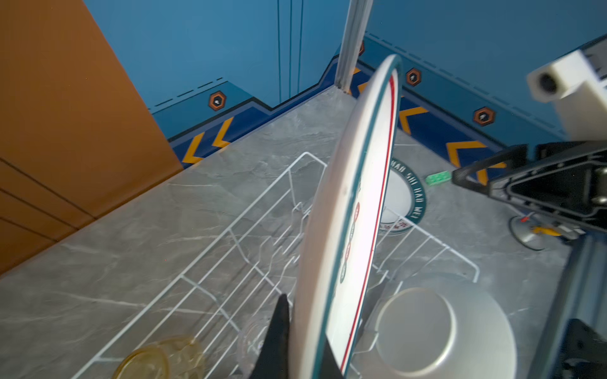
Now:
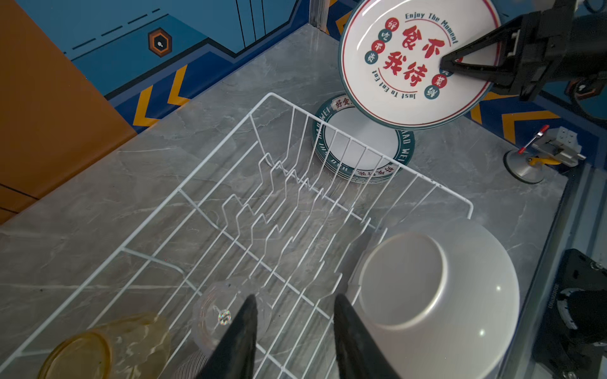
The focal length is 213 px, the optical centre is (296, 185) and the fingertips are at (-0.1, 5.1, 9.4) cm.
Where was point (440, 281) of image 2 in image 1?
[449, 336]
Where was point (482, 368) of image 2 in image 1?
out of view
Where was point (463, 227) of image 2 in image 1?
[469, 290]
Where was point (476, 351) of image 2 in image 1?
out of view
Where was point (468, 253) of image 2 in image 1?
[474, 315]
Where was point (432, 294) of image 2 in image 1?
[441, 348]
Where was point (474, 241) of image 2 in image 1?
[478, 305]
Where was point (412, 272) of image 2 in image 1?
[425, 325]
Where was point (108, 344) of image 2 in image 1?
[167, 359]
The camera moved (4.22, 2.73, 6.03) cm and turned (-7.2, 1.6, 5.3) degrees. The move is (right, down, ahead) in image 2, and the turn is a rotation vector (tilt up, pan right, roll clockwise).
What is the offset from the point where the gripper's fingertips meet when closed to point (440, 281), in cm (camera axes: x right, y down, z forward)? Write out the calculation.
Match in image 1: (449, 336)
Lens distortion: small
Without the rotation = (449, 336) rotated by (7.2, -1.6, -5.3) degrees = (441, 284)
Shift in y = 284 − 281 = 3 px, too small to triangulate
Depth by eye ≈ 19.4 cm
Right of the camera ≈ 13.2 cm
Down from the camera ≈ 8.1 cm
From the fingertips = (right, down, depth) − fingertips = (13.2, 8.1, 19.4) − (-0.1, 5.1, 9.4) = (13.3, 3.0, 10.0) cm
Is that point where the fingertips would close? no
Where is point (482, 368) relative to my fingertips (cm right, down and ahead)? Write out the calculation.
Match in image 1: out of view, so can't triangulate
Depth by eye ≈ 15.2 cm
Right of the camera ≈ 13.3 cm
Down from the camera ≈ 12.2 cm
From the fingertips = (right, down, depth) − fingertips = (13.3, 12.2, 15.2) − (-0.1, 5.1, 9.4) = (13.4, 7.1, 5.8) cm
Is that point where the fingertips would close? no
